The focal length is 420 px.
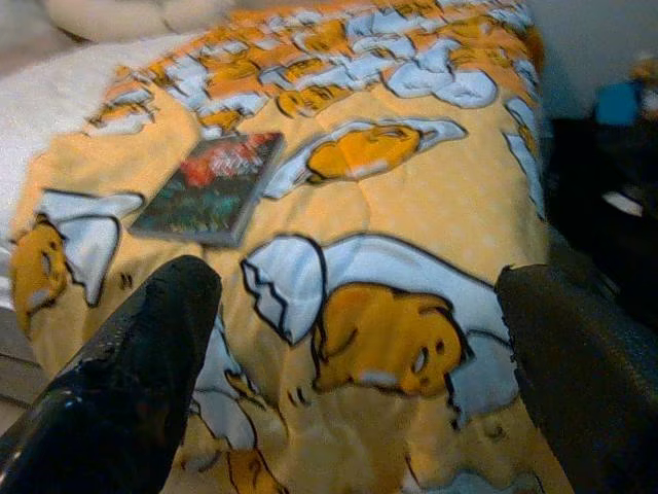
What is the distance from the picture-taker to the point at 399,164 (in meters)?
0.47

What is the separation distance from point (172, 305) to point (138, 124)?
69.4cm

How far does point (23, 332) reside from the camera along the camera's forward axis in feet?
1.79

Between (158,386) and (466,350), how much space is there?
1.101 feet

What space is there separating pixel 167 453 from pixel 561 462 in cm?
7.0

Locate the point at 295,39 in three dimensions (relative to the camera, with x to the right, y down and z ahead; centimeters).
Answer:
(-8.4, -52.0, 106.0)

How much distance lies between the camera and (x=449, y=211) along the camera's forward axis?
408 mm

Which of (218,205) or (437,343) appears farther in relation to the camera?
(218,205)

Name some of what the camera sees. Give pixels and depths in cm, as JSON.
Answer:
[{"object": "book", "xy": [211, 185], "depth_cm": 51.1}]

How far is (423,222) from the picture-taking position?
401 mm

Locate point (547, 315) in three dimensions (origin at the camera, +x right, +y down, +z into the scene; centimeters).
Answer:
(4.3, 1.4, 8.1)

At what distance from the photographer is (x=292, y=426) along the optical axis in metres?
0.45

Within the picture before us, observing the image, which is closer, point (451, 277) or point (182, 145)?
point (451, 277)

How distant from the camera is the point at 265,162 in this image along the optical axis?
1.719 ft

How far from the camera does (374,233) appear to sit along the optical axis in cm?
40.3

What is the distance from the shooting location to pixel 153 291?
7.6cm

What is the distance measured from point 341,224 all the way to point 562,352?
34.6 centimetres

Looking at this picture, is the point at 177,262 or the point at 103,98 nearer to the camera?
the point at 177,262
